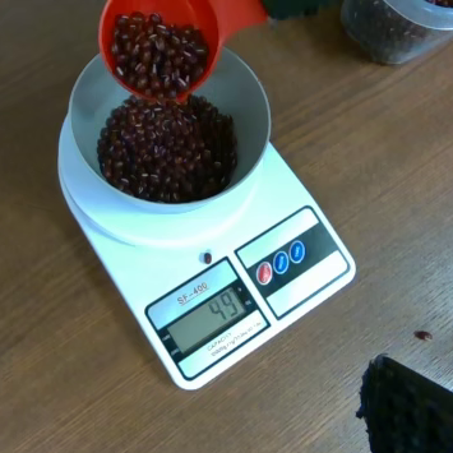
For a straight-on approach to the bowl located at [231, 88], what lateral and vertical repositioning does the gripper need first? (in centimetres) Right: 3.7 centimetres, up: 3.6 centimetres.
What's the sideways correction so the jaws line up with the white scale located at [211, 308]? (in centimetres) Right: 2.4 centimetres.
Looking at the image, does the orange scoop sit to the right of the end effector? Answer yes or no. Yes.
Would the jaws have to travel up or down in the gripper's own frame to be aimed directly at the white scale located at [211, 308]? Down.
